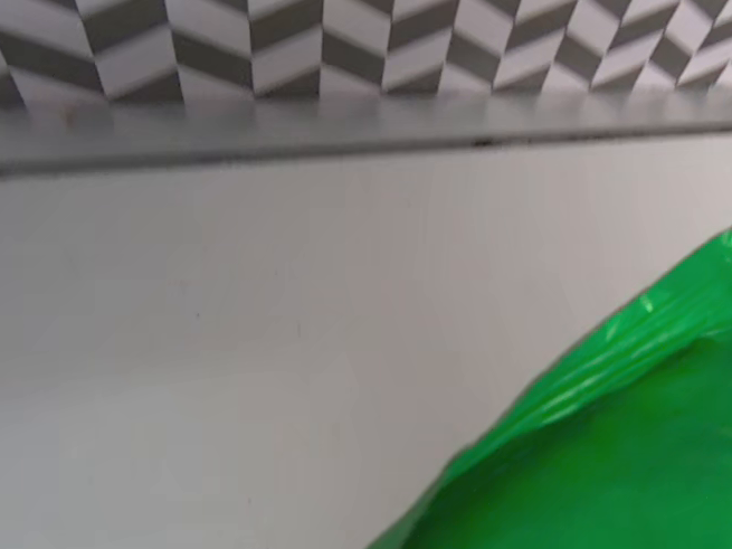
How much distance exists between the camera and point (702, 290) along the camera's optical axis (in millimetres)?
98

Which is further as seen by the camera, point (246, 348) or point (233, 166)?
point (233, 166)

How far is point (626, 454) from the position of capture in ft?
0.28

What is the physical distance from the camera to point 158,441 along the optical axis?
27.7cm

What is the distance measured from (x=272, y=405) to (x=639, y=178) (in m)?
0.19

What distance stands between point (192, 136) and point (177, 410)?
100 millimetres

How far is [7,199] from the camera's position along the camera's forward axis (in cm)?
31.5

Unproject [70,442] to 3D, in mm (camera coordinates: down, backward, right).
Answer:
(52, -276, -88)

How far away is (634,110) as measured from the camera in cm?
35.5

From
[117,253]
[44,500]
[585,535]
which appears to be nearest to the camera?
[585,535]

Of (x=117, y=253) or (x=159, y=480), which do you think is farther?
(x=117, y=253)

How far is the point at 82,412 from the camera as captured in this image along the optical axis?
0.919ft

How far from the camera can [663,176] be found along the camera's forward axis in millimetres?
345

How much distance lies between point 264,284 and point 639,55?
0.19 m

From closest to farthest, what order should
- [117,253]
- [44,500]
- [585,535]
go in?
1. [585,535]
2. [44,500]
3. [117,253]

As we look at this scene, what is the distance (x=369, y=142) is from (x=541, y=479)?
0.26 m

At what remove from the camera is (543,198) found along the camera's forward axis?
33.4 cm

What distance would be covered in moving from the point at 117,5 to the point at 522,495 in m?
0.24

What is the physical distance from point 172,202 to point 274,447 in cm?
9.8

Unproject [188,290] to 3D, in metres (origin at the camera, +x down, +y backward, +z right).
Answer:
(0.007, -0.302, -0.059)

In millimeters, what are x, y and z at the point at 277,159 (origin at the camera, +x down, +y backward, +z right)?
(-42, -329, -30)

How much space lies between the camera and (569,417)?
92 millimetres
